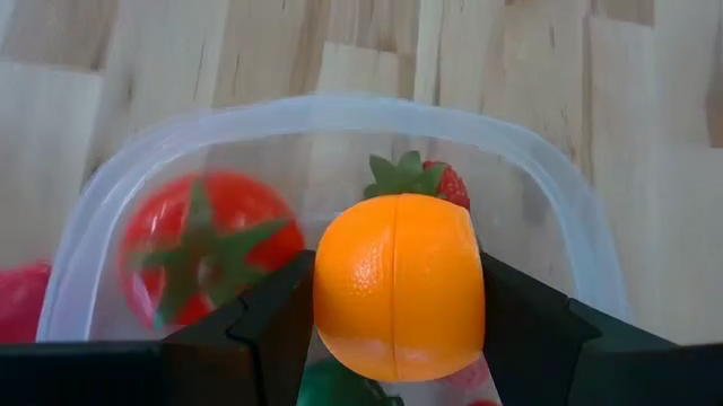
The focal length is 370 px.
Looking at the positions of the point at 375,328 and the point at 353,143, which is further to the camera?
the point at 353,143

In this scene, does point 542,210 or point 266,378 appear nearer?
point 266,378

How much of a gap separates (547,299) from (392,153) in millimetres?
106

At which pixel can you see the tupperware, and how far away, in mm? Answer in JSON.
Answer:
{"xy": [340, 113], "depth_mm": 167}

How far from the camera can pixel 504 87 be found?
182mm

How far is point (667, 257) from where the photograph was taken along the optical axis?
18.5 cm

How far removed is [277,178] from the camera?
15.8 centimetres

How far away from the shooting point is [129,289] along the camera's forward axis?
0.104 meters

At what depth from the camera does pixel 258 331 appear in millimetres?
61

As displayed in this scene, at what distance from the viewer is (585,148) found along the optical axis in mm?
185

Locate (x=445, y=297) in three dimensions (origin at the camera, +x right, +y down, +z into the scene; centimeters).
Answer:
(2.0, 2.2, 8.8)

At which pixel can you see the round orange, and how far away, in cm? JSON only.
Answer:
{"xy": [398, 287], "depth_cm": 8.7}

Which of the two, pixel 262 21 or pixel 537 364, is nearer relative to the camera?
pixel 537 364

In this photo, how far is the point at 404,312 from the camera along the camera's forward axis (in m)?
0.087

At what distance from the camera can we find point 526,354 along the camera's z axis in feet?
0.245

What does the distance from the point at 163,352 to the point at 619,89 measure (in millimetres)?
236

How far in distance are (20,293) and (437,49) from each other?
187 mm

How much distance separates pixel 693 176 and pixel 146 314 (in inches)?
10.21

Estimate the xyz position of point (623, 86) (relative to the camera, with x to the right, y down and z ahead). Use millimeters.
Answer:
(139, -65, 195)
